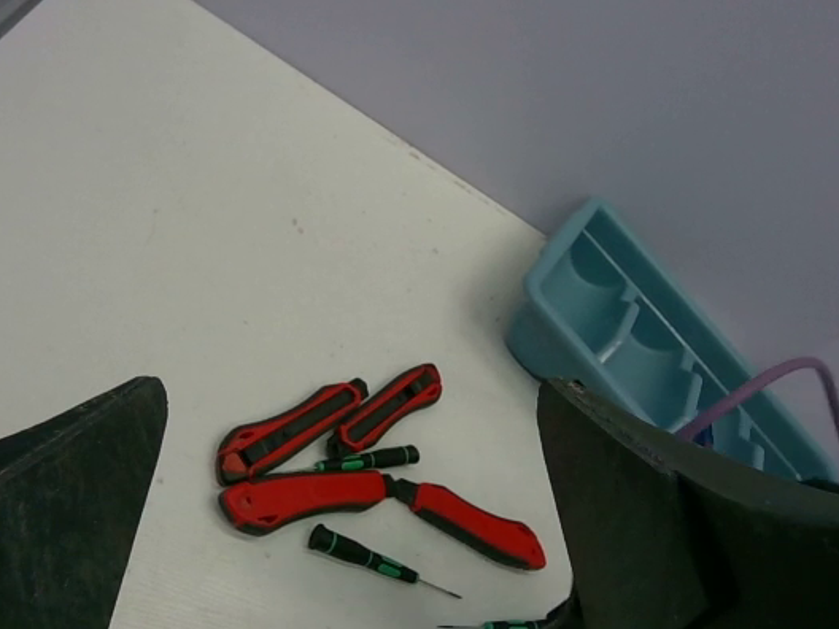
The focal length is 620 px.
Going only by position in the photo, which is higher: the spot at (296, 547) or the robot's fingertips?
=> The robot's fingertips
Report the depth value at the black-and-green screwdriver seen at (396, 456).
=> 525 mm
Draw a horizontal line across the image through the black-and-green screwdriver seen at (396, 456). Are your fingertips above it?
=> Yes
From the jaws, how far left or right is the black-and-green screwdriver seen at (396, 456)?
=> Right: 25 mm
